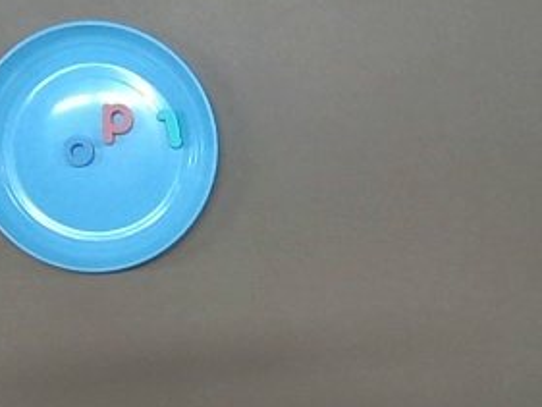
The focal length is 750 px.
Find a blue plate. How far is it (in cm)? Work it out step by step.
Position in the image: (93, 141)
Edges: (92, 22), (92, 271)
Apparent span = 271 − 22 = 249 px
Physical span ≈ 19.8 cm
Depth = focal length × physical span ÷ apparent span = 750 × 19.8 ÷ 249 = 59.6 cm
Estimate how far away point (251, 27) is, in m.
0.610
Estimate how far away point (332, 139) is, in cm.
62.2
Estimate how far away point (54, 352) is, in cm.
63.2
